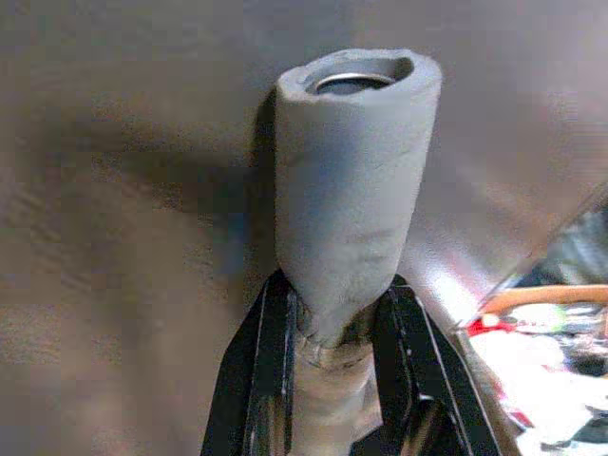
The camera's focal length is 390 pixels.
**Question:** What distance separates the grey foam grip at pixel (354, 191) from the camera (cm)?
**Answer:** 7.2

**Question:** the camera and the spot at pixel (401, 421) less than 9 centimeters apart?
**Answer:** yes

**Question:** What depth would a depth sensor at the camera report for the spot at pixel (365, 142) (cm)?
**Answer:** 6.5

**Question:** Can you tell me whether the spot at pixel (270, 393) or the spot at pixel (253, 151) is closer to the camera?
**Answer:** spot at pixel (270, 393)

